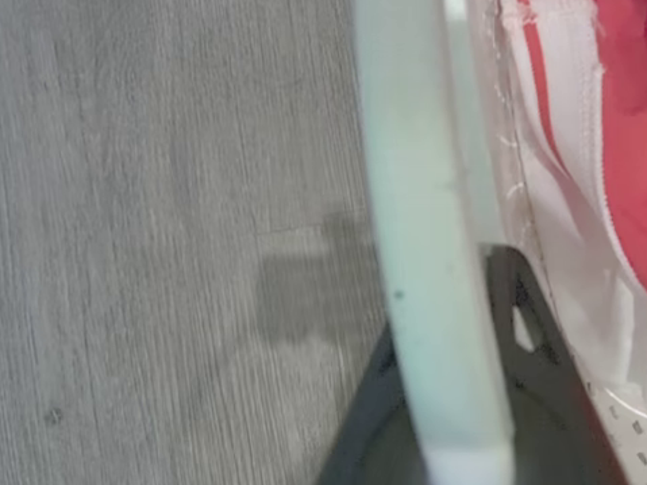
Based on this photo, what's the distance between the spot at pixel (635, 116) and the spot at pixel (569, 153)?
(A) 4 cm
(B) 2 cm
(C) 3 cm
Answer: B
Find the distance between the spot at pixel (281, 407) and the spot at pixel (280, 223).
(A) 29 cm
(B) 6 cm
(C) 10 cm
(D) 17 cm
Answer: C
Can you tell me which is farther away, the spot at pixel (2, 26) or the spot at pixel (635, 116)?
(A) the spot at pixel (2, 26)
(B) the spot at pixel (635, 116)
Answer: A
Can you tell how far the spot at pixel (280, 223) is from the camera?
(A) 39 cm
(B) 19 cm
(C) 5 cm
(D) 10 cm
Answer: A
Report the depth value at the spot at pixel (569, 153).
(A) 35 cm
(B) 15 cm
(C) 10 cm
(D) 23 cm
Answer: B
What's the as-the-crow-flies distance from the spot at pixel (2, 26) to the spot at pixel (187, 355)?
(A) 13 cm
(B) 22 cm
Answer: B
